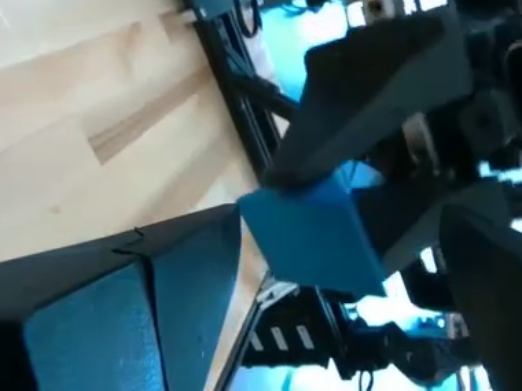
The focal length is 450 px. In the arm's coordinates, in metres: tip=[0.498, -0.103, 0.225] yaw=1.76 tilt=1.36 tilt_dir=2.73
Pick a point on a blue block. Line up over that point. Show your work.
Blue block: pixel (311, 233)
Spot straight below the gripper: (342, 226)
Offset right in the image ≈ 0.004 m
Offset up in the image ≈ 0.002 m
Image right, in the arm's axes = (cos(yaw), sin(yaw)) = (cos(1.76), sin(1.76)) = (-0.188, 0.982)
Image up, in the arm's axes = (-sin(yaw), cos(yaw)) = (-0.982, -0.188)
Move = offset right · image right + offset up · image up = 0.004 · (-0.188, 0.982) + 0.002 · (-0.982, -0.188) = (-0.003, 0.004) m
Goal = tip + move = (0.498, -0.103) + (-0.003, 0.004) = (0.495, -0.099) m
Length of the move = √((-0.003)² + 0.004²) = 0.005 m
Lined up before moving (within 0.02 m)? 0.005 < 0.02, so yes
